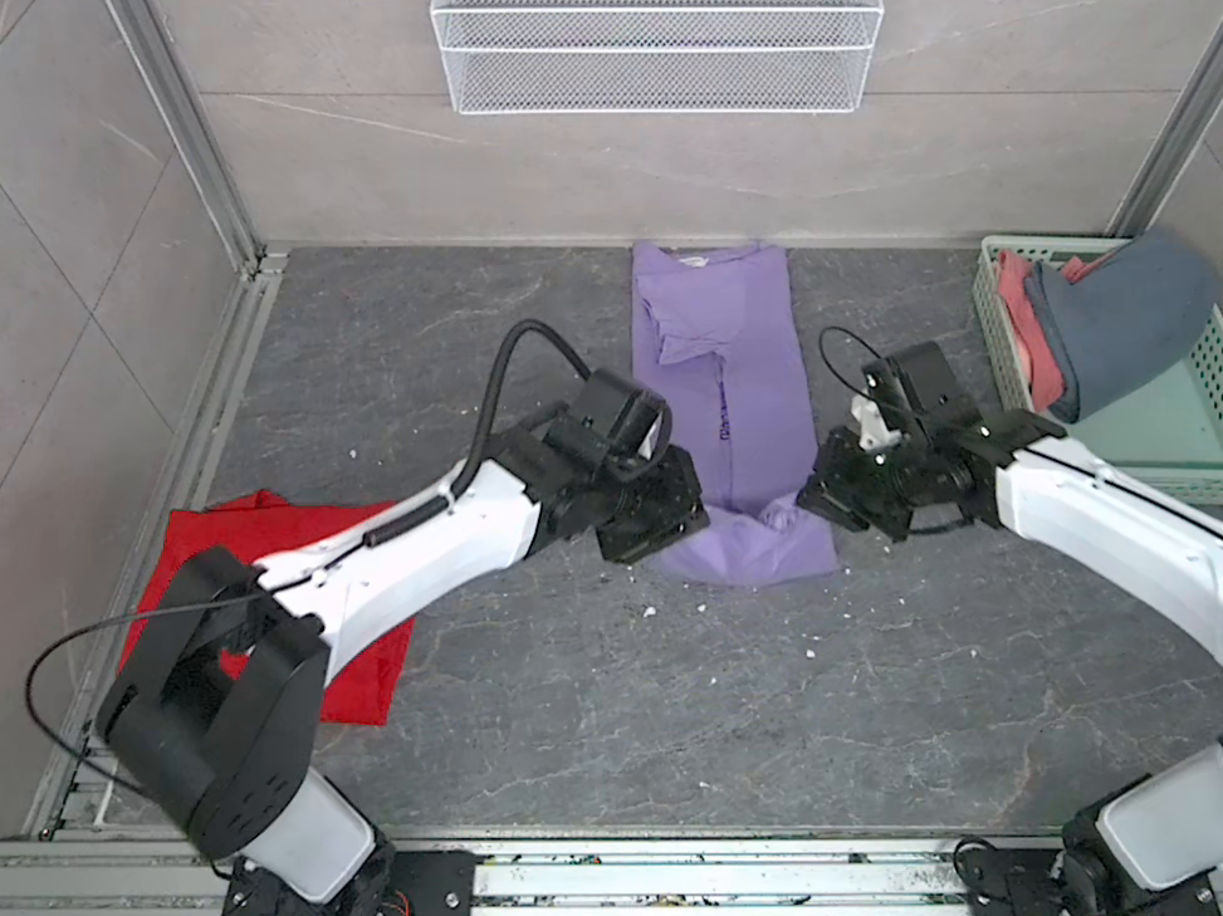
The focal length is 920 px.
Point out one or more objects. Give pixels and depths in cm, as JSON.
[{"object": "grey blue t shirt", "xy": [1128, 323], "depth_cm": 101.4}, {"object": "white wire mesh basket", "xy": [707, 48], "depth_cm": 95.0}]
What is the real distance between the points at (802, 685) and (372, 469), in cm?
50.9
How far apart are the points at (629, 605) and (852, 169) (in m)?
0.615
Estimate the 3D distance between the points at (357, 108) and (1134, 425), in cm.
98.0
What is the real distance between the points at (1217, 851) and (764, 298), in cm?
73.0
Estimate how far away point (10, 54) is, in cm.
80.0
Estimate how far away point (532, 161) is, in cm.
116.3
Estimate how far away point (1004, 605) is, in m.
0.921
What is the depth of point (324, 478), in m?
1.009
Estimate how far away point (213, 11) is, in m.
0.997
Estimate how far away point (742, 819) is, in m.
0.795
